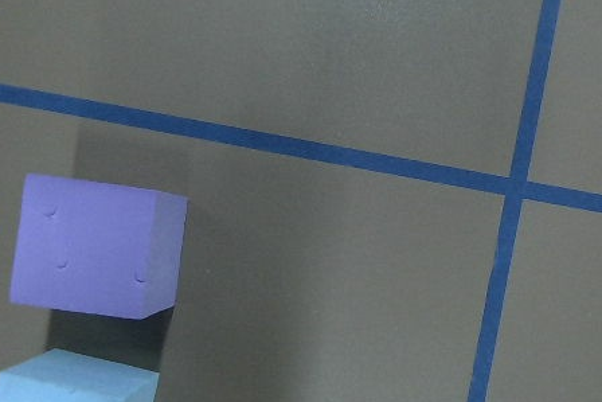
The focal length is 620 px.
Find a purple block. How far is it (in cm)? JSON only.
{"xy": [97, 248], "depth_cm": 28.5}
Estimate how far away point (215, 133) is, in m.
0.345
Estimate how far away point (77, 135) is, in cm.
34.5
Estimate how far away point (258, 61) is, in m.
0.346
